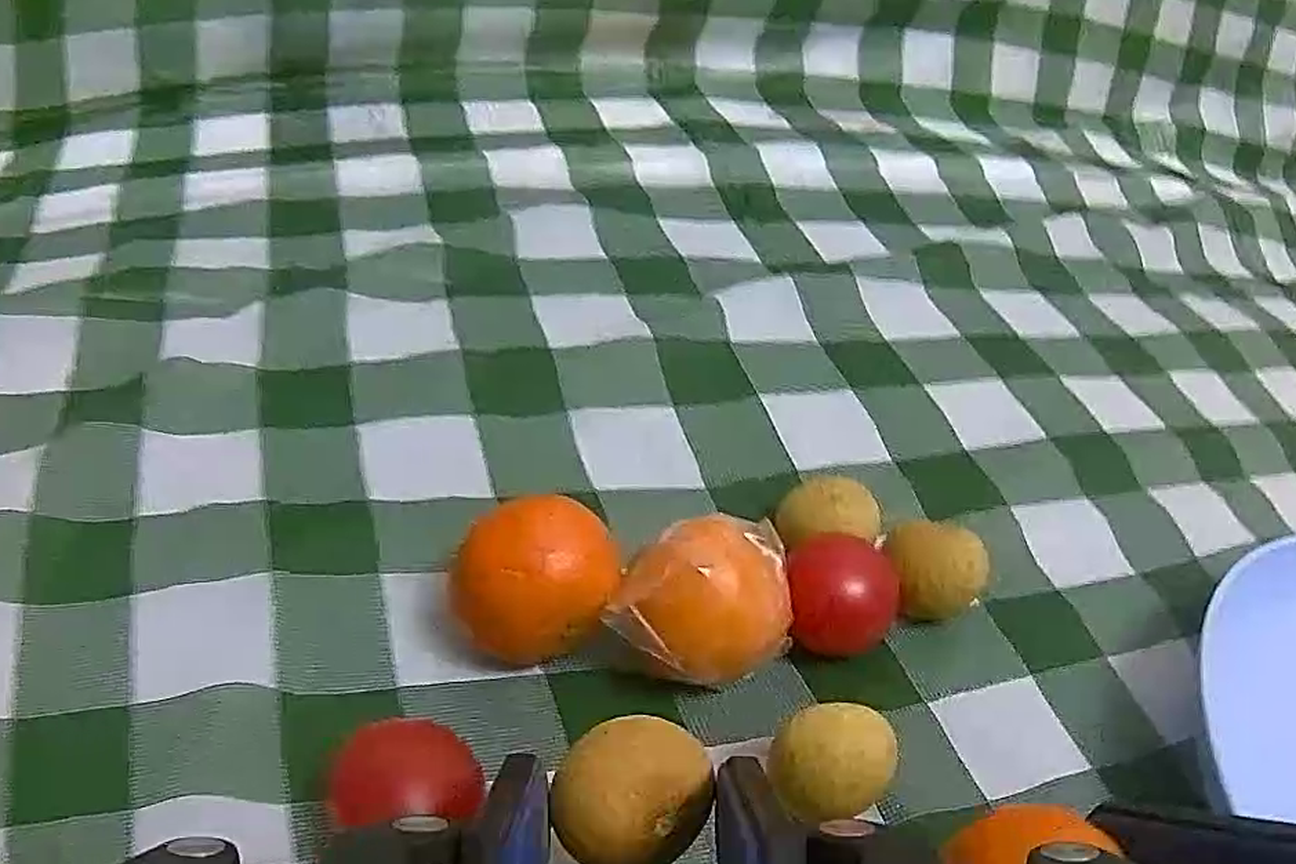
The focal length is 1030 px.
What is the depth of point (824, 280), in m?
0.371
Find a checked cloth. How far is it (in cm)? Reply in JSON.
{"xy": [998, 68], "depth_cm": 53.4}
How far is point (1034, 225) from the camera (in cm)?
44.4
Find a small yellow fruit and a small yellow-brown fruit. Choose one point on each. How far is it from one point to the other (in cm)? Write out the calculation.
Small yellow fruit: at (937, 561), depth ≈ 25.6 cm
Small yellow-brown fruit: at (631, 797), depth ≈ 14.5 cm
Gap in the image plane ≈ 8.3 cm
Depth gap = 25.6 − 14.5 = 11.1 cm
Total distance = √(gap in the image plane² + depth gap²) = √(8.3² + 11.1²) = 13.9 cm
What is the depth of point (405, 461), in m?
0.272
